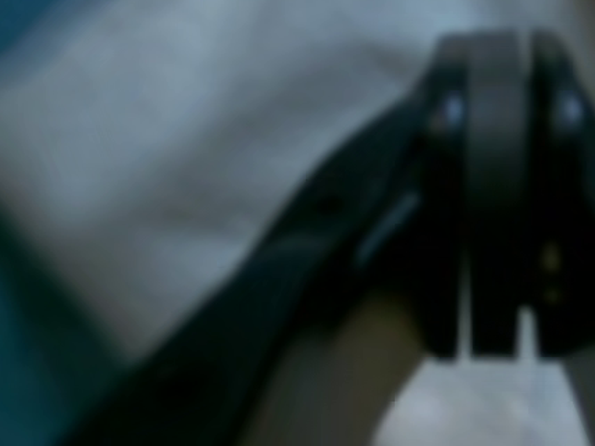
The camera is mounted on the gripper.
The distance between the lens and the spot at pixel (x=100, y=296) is 18cm.
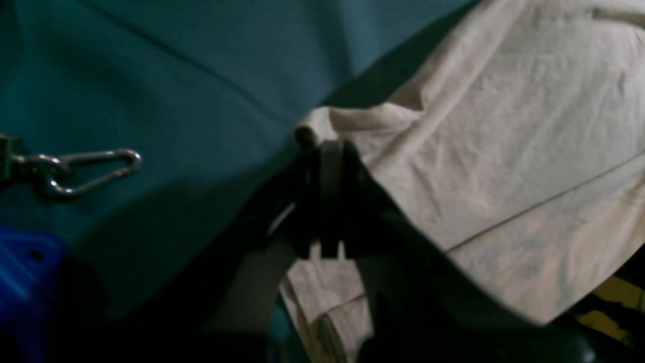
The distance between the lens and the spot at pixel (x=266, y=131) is 16cm.
